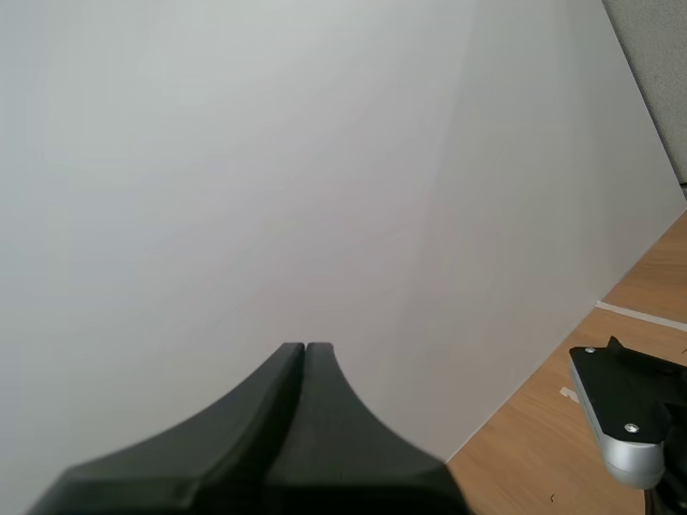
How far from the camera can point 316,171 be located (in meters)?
0.482

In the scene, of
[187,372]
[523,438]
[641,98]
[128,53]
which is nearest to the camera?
[128,53]

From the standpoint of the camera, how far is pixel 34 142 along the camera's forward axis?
1.255 feet

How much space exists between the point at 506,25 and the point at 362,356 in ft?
1.550

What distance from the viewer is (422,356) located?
57.6cm

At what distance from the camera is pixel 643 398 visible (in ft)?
0.770

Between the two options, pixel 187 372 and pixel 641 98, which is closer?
pixel 187 372

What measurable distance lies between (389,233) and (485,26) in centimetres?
29.4

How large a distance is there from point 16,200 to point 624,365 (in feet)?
1.698

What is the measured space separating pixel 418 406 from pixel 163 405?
33.1 centimetres

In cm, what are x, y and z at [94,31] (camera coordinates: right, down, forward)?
(-23.8, -20.8, 38.4)

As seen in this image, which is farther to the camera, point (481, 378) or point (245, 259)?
point (481, 378)

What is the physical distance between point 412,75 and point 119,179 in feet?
1.147

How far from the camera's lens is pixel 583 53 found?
591 millimetres

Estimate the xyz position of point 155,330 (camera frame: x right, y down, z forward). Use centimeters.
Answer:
(-21.1, 8.2, 44.8)

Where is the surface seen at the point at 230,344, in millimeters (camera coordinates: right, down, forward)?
(-139, 104, 479)

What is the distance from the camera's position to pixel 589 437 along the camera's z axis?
0.522 meters

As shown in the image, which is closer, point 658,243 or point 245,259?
point 245,259

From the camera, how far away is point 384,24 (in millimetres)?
483

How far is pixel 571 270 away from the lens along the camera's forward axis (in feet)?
2.119

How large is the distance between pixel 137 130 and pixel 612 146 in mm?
654

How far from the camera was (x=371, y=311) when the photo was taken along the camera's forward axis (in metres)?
0.538

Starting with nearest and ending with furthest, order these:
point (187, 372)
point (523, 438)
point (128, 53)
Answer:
point (128, 53) → point (187, 372) → point (523, 438)
